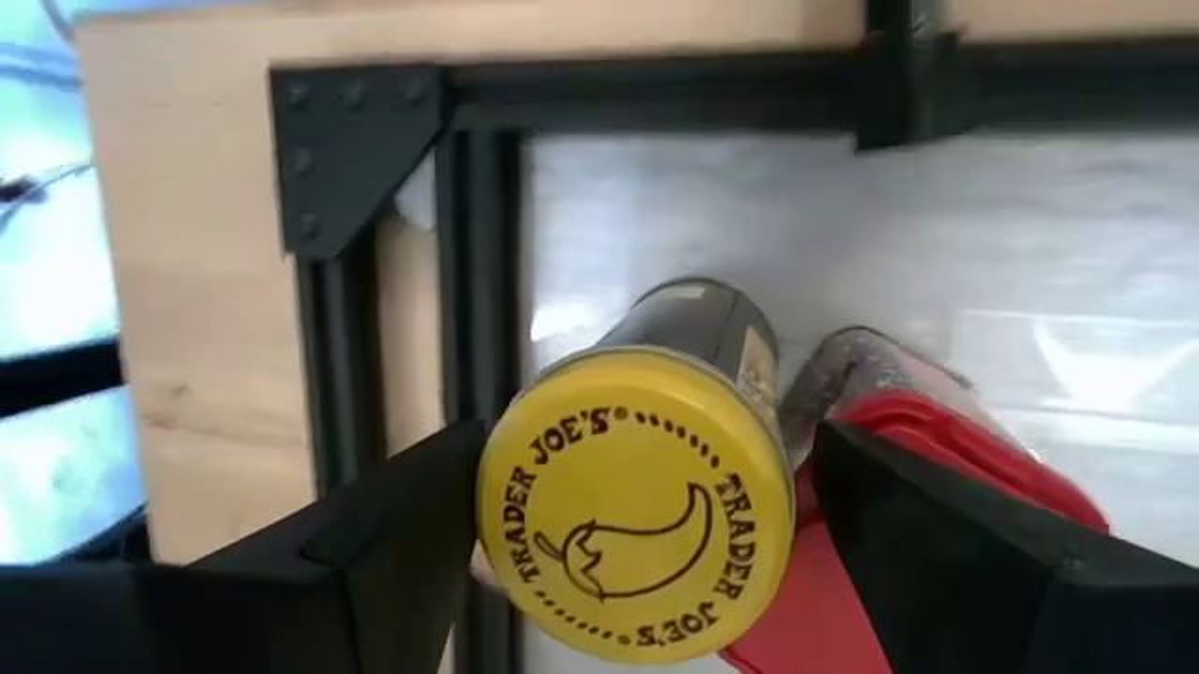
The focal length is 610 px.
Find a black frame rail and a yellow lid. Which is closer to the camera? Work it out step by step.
Black frame rail: pixel (918, 87), depth ≈ 13.9 cm
Yellow lid: pixel (634, 478), depth ≈ 8.4 cm
Comparison: 8.4 < 13.9
Answer: yellow lid
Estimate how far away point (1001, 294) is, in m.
0.168
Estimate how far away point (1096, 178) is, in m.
0.155
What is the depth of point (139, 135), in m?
0.233
